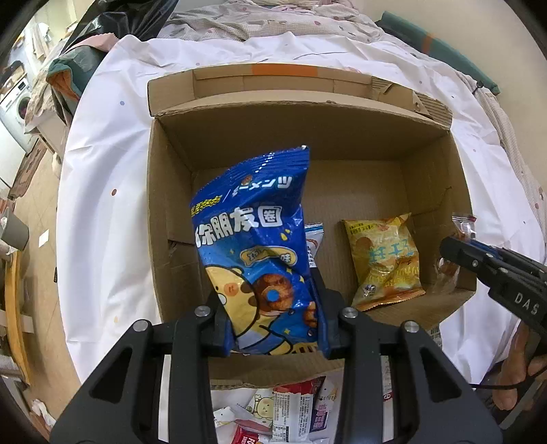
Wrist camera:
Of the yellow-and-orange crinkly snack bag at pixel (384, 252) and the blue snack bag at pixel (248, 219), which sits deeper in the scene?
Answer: Out of the yellow-and-orange crinkly snack bag at pixel (384, 252) and the blue snack bag at pixel (248, 219), the one further from the camera is the yellow-and-orange crinkly snack bag.
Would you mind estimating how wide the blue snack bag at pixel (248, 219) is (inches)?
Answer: Edge to edge, the blue snack bag at pixel (248, 219) spans 1.7 in.
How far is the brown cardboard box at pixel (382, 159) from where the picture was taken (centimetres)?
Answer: From the lens, the brown cardboard box at pixel (382, 159) is about 24.0 cm away.
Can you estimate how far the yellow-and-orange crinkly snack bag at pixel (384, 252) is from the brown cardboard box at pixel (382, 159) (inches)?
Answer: Straight-line distance, the brown cardboard box at pixel (382, 159) to the yellow-and-orange crinkly snack bag at pixel (384, 252): 5.0 in.
